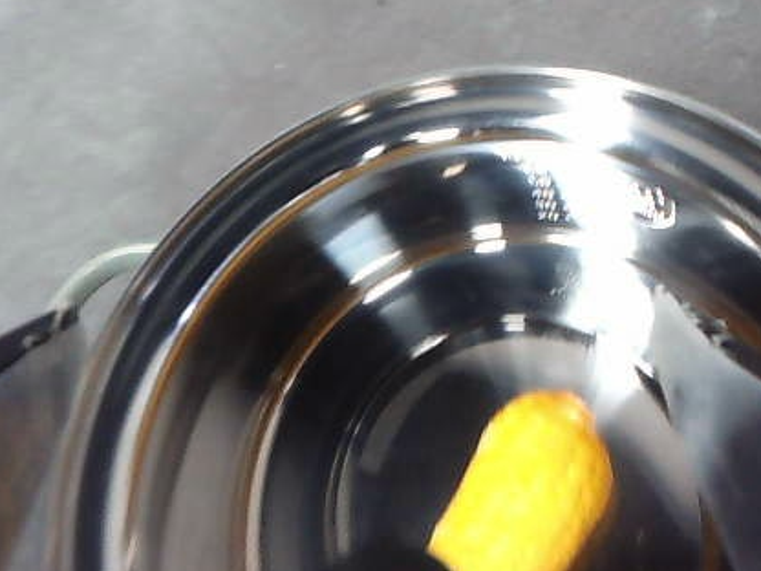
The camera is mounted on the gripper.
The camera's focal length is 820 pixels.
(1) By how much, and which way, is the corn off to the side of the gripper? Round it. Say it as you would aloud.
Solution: Right by four centimetres
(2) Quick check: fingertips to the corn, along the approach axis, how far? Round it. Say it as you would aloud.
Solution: Eight centimetres
